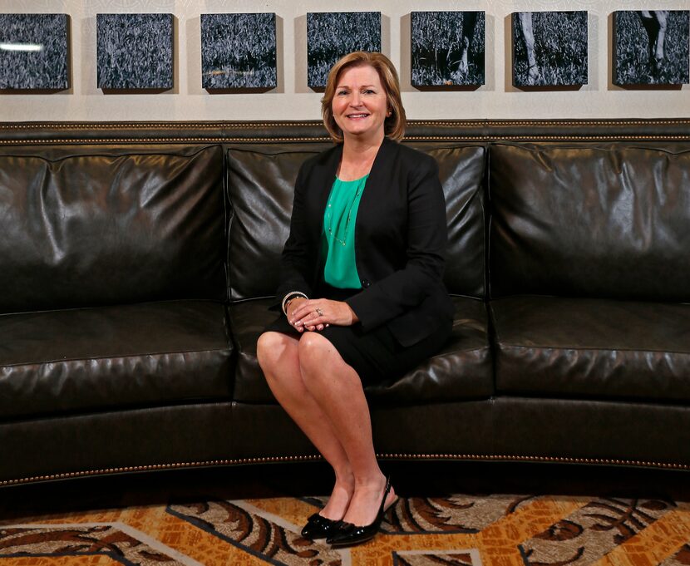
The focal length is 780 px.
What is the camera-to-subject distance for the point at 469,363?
2.02m

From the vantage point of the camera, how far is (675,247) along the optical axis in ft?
8.04

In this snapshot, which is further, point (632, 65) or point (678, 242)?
point (632, 65)

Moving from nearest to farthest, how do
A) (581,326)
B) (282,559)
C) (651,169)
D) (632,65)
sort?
(282,559)
(581,326)
(651,169)
(632,65)

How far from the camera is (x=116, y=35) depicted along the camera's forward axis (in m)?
2.99

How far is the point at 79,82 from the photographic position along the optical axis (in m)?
3.04

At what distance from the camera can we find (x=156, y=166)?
257 cm

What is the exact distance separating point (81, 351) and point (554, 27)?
214 cm

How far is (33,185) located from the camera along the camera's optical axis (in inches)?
97.8

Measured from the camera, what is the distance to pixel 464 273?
2559 mm

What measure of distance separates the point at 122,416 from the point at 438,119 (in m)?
1.73

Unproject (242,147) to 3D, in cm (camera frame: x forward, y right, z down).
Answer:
(266, -35, -46)

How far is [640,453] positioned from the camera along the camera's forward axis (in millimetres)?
2027

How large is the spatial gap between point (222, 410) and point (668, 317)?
4.20 ft

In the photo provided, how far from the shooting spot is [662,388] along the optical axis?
1.98 m

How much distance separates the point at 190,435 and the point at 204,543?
28 cm

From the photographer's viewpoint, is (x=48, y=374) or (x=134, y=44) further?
(x=134, y=44)

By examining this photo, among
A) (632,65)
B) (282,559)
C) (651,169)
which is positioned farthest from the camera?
(632,65)

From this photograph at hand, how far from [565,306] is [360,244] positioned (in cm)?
68

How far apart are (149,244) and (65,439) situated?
2.39 ft

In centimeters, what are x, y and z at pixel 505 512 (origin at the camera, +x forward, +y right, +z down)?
(204, 42, 60)

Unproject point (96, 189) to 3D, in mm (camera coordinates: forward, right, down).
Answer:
(2506, -800, -300)
